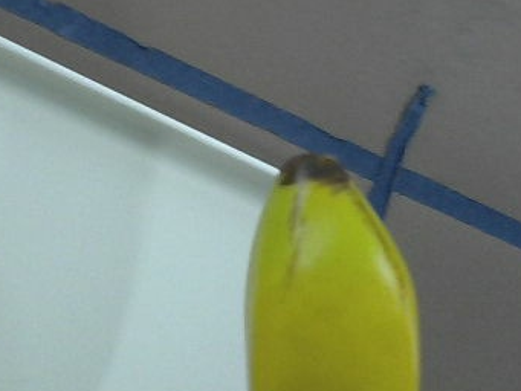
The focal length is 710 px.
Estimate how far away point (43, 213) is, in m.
0.228
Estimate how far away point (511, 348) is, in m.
0.277
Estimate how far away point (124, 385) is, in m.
0.232
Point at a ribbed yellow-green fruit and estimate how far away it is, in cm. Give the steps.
Location: (332, 326)
Opposite edges: (246, 310), (416, 307)
Size in pixels = √((416 − 246)² + (310 − 307)²) = 170 px
Physical size ≈ 3.1 cm
Depth = focal length × physical size / size in pixels = 710 × 3.1 / 170 = 12.9 cm
